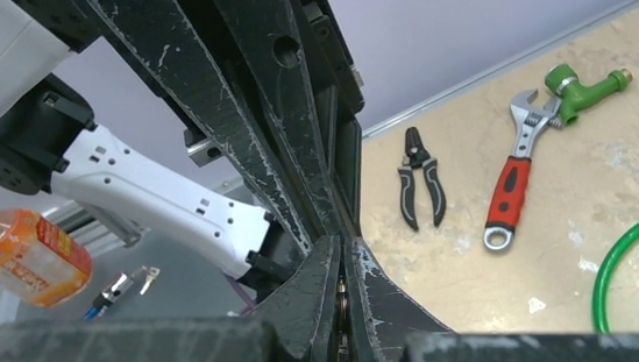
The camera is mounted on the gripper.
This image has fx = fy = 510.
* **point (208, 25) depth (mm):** 153
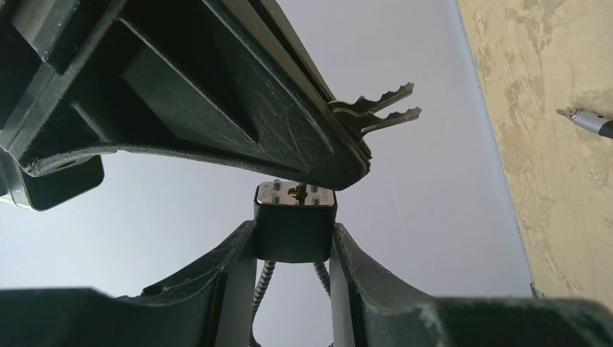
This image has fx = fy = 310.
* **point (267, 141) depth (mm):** 99
